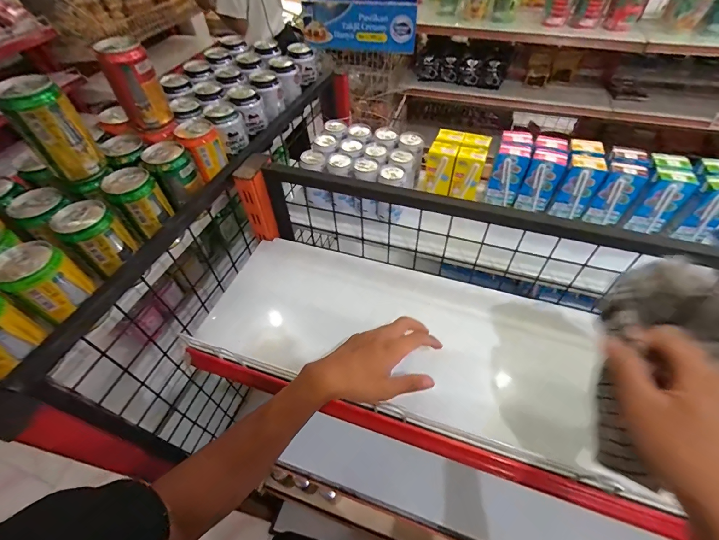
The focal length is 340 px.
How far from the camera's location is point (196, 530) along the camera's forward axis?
0.37 metres

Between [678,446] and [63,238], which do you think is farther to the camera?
[63,238]

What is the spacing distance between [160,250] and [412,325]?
1.182ft

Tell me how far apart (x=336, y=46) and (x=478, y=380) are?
138.3 centimetres

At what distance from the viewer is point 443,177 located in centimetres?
64.8

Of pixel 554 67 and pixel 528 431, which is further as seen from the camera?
pixel 554 67

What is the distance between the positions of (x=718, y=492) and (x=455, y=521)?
506mm

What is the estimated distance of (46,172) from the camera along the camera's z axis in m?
0.45

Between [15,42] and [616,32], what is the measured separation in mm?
2335

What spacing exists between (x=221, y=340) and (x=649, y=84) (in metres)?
1.85

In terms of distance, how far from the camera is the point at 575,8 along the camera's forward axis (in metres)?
1.25

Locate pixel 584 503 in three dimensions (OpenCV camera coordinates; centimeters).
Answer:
(26.0, 26.9, 39.3)

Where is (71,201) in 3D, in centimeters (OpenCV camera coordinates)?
(-37.1, -8.9, 43.9)

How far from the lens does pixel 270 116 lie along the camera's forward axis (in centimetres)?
70.3

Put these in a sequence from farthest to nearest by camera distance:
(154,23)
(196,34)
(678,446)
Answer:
(196,34), (154,23), (678,446)

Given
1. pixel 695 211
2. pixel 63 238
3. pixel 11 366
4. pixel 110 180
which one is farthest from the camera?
pixel 695 211

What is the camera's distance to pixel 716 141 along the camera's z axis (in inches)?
61.38

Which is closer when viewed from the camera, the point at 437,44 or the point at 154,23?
the point at 437,44

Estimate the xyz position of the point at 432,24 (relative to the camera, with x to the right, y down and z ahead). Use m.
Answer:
(0.345, -1.153, 1.597)

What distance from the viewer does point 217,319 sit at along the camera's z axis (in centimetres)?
52.6

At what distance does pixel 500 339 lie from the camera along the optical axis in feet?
1.67

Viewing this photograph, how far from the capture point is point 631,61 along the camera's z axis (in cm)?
136.9

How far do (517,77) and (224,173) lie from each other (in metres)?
1.51
